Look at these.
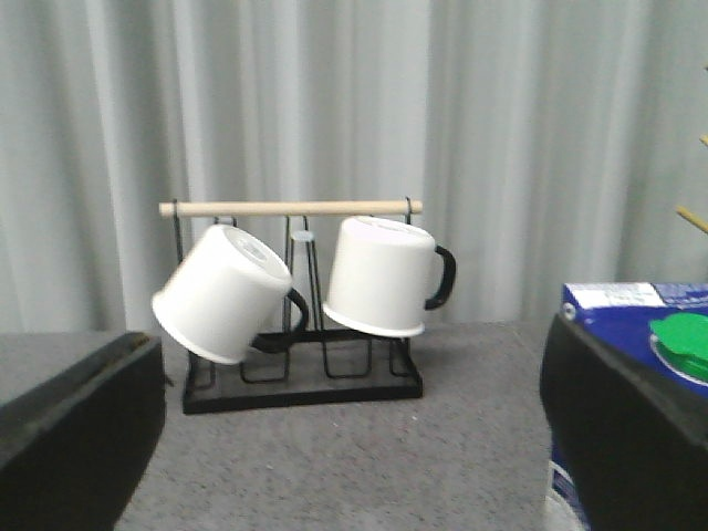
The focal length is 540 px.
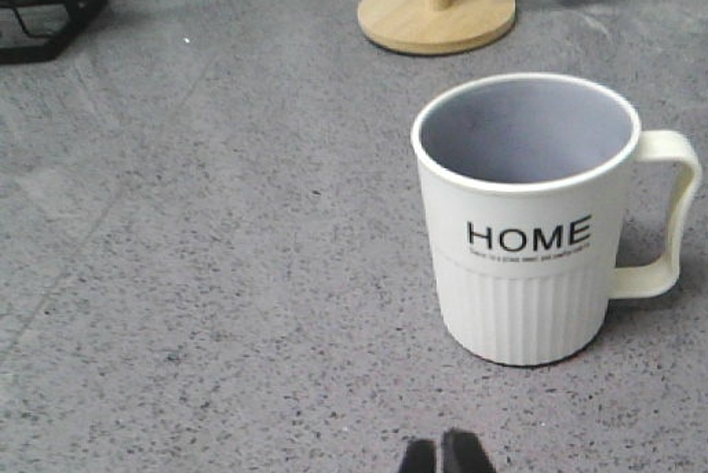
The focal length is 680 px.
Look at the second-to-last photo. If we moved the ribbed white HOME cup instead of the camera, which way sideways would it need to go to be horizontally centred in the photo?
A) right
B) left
A

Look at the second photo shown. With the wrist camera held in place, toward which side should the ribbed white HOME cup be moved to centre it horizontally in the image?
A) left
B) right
A

